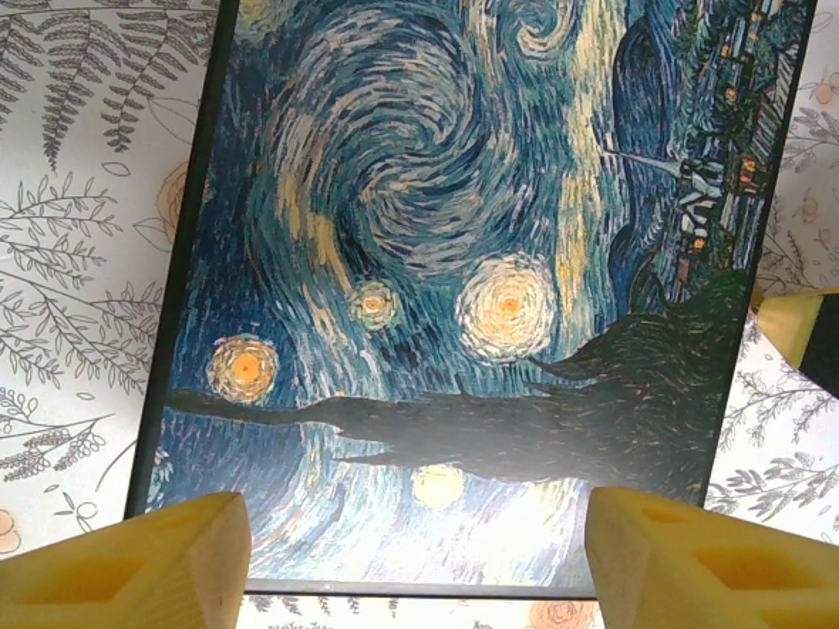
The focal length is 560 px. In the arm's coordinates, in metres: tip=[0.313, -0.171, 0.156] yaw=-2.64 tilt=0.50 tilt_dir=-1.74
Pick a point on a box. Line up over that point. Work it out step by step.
Box: at (488, 254)
Where the gripper would land: (348, 428)
Error right in the image ≈ 0.040 m
Error up in the image ≈ 0.045 m
Image right, in the arm's axes = (cos(yaw), sin(yaw)) = (cos(-2.64), sin(-2.64)) = (-0.877, -0.481)
Image up, in the arm's axes = (-sin(yaw), cos(yaw)) = (0.481, -0.877)
Move = error right * image right + error up * image up = 0.040 * (-0.877, -0.481) + 0.045 * (0.481, -0.877) = (-0.013, -0.059) m
Target = tip + move = (0.313, -0.171) + (-0.013, -0.059) = (0.300, -0.230) m
Length of the move = sqrt((-0.013)^2 + (-0.059)^2) = 0.060 m
Lined up before the move (within 0.02 m)? 0.060 >= 0.02, so no
